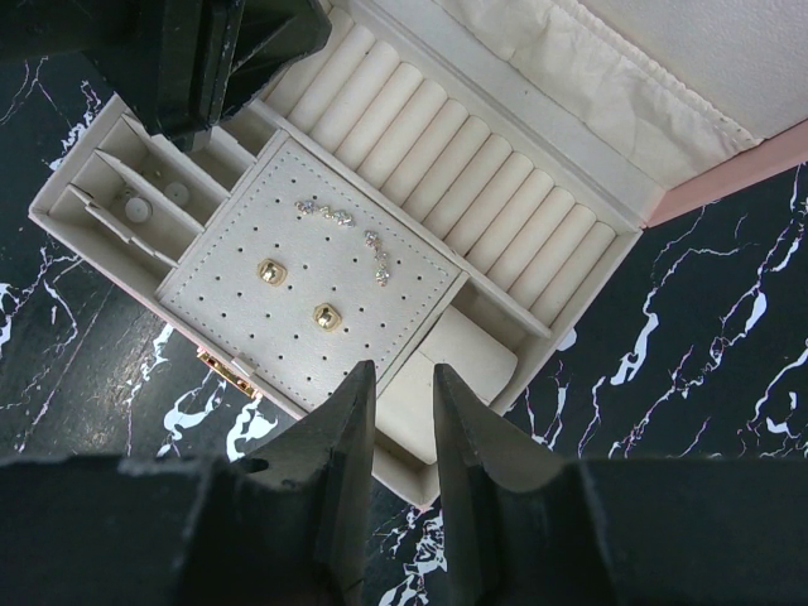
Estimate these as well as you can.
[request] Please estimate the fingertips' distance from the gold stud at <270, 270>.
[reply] 10.6 centimetres.
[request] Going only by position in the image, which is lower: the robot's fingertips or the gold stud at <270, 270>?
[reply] The robot's fingertips.
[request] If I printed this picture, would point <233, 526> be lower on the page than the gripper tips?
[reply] Yes.
